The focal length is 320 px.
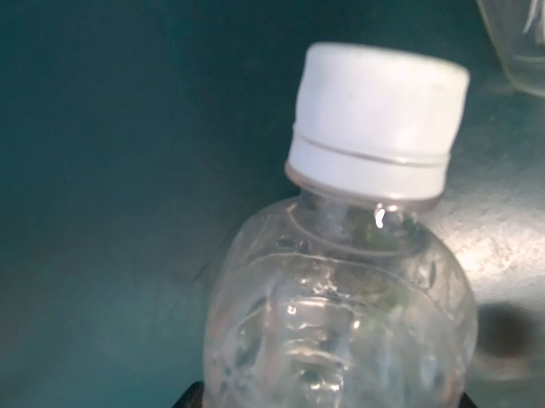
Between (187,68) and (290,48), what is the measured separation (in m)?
0.031

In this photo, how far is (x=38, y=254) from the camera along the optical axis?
13.4cm

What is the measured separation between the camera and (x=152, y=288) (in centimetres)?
12.9

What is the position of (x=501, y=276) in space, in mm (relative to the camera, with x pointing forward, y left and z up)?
(96, -77, -23)

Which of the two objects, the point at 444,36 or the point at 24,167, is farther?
the point at 24,167

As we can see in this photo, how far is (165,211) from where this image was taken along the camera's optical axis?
0.115 meters

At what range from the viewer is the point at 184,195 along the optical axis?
0.367 ft

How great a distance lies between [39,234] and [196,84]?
0.083 meters

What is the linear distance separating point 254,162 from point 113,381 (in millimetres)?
119

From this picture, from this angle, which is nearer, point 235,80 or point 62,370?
point 235,80

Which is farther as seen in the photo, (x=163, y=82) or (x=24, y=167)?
(x=24, y=167)

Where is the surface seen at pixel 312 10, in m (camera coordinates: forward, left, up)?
(0.084, -0.011, 0.048)

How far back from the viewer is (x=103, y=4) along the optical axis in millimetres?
96

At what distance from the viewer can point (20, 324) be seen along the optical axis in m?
0.151

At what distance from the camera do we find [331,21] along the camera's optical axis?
8.3 centimetres

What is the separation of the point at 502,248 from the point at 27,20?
0.157 meters

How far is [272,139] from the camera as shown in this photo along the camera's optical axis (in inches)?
3.87
